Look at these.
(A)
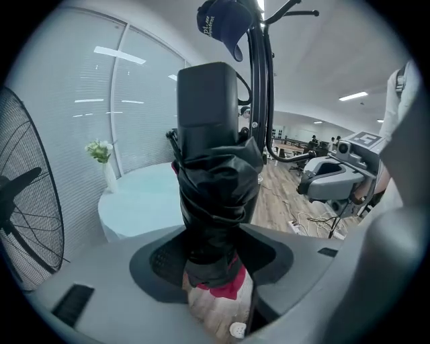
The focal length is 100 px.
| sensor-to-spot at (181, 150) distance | 7.4 cm |
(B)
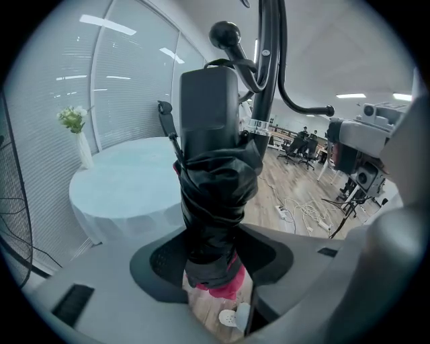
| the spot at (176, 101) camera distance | 132.9 cm |
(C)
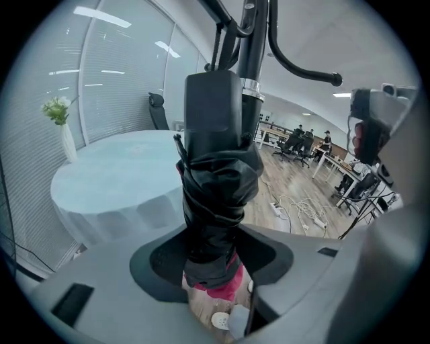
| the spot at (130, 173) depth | 29.5 cm |
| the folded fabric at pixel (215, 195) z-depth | 6.8 cm |
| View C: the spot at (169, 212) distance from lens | 24.5 cm |
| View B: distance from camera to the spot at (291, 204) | 138.5 cm |
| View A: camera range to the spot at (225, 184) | 6.8 cm |
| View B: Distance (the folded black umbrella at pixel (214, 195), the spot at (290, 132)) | 498.3 cm |
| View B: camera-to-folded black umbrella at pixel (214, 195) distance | 6.7 cm |
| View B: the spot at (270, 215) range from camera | 118.1 cm |
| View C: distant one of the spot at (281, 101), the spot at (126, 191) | the spot at (281, 101) |
